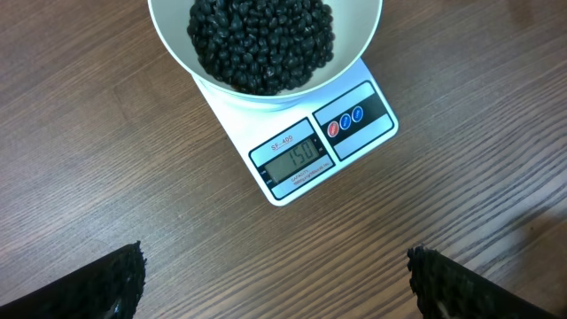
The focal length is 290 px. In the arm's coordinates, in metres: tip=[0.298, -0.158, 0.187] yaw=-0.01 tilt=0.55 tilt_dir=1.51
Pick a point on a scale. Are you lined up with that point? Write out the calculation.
Scale: at (298, 142)
Spot straight below the gripper: (277, 212)
Gap right in the image ≈ 0.019 m
Gap up in the image ≈ 0.068 m
Image right, in the arm's axes = (cos(yaw), sin(yaw)) = (cos(-0.01), sin(-0.01)) = (1.000, -0.010)
Image up, in the arm's axes = (-sin(yaw), cos(yaw)) = (0.010, 1.000)
Move = gap right · image right + gap up · image up = 0.019 · (1.000, -0.010) + 0.068 · (0.010, 1.000) = (0.020, 0.068) m
New position = tip + move = (0.298, -0.158) + (0.020, 0.068) = (0.318, -0.090) m
Distance to move = √(0.020² + 0.068²) = 0.071 m
Lined up (within 0.02 m)? 0.071 ≥ 0.02, so no
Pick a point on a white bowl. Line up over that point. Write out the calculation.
White bowl: at (355, 12)
Spot straight below the gripper: (277, 212)
Gap right in the image ≈ 0.063 m
Gap up in the image ≈ 0.170 m
Image right, in the arm's axes = (cos(yaw), sin(yaw)) = (cos(-0.01), sin(-0.01)) = (1.000, -0.010)
Image up, in the arm's axes = (-sin(yaw), cos(yaw)) = (0.010, 1.000)
Move = gap right · image right + gap up · image up = 0.063 · (1.000, -0.010) + 0.170 · (0.010, 1.000) = (0.065, 0.169) m
New position = tip + move = (0.298, -0.158) + (0.065, 0.169) = (0.363, 0.011) m
Distance to move = √(0.065² + 0.169²) = 0.181 m
Lined up to begin with (within 0.02 m)? 0.181 ≥ 0.02, so no
